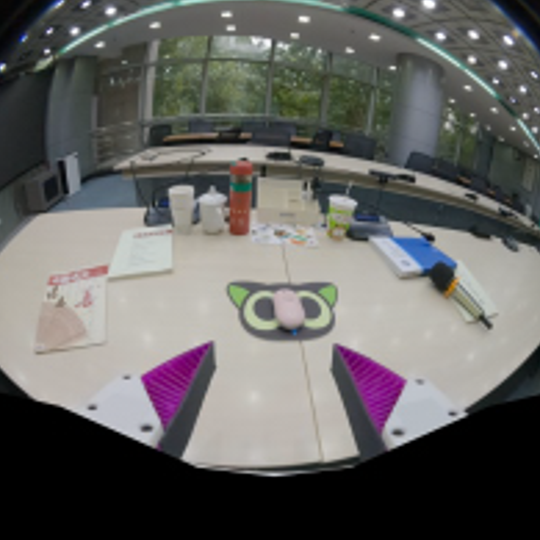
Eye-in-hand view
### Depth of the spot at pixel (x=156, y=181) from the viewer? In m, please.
1.855 meters or so.

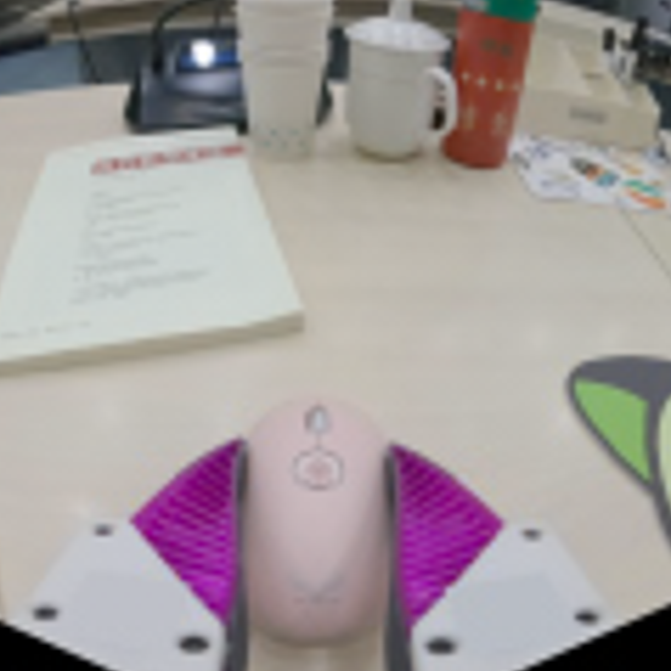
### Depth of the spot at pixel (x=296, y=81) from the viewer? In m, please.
0.345 meters or so.

